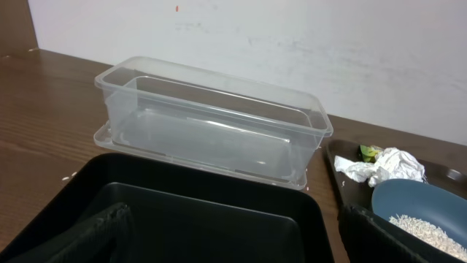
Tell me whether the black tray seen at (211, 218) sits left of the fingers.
yes

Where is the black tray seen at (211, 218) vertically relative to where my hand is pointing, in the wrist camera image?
14.2 cm down

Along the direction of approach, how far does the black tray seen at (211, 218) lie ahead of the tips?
13.6 cm

